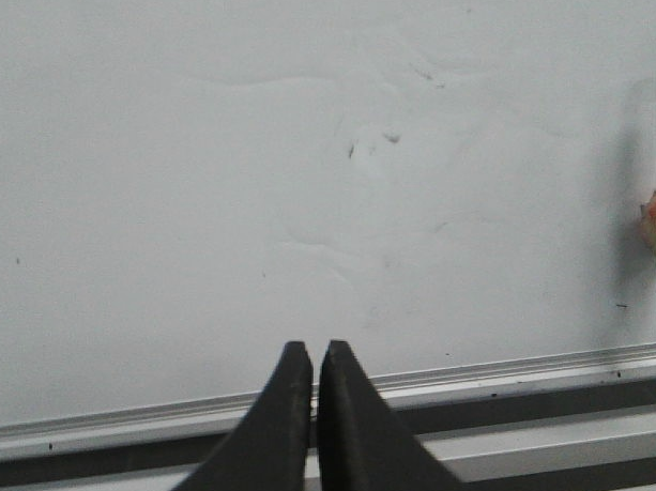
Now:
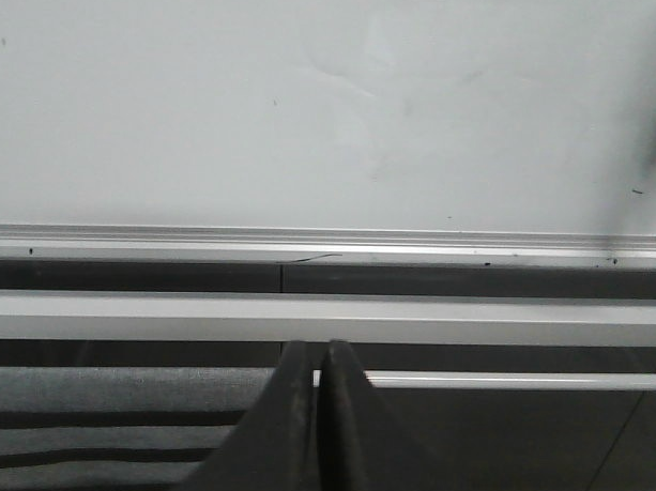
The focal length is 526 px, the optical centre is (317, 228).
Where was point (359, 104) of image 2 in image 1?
[340, 266]
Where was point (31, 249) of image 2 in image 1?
[51, 445]
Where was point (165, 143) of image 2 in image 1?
[168, 327]
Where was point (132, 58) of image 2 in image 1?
[132, 259]
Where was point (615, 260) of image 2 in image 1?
[619, 373]
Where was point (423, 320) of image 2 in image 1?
[443, 460]
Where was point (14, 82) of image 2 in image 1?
[28, 295]
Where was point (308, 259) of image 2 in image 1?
hidden
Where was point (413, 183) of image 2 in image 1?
[405, 328]
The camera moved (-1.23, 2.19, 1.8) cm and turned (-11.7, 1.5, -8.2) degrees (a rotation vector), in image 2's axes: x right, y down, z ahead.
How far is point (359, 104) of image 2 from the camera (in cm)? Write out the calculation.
Same point in image 1: (340, 266)
Lens distortion: small
Without the rotation = (340, 266) rotated by (11.7, -1.5, 8.2) degrees = (328, 160)
Shift in y = 160 − 104 = 56 px
Pixels from centre = 160 − 228 = -68 px
Depth = (focal length × move down − pixels from centre × move ahead) / shift = (526 × 2.19 − (-68) × 1.8) / 56 = (1151.94 − (-122.4)) / 56 = 1274.34 / 56 = 22.8 cm
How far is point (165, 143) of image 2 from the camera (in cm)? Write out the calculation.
Same point in image 1: (168, 327)
Lens distortion: small
Without the rotation = (168, 327) rotated by (11.7, -1.5, 8.2) degrees = (150, 196)
Shift in y = 196 − 143 = 53 px
Pixels from centre = 196 − 228 = -32 px
Depth = (focal length × move down − pixels from centre × move ahead) / shift = (526 × 2.19 − (-32) × 1.8) / 53 = (1151.94 − (-57.6)) / 53 = 1209.54 / 53 = 22.8 cm
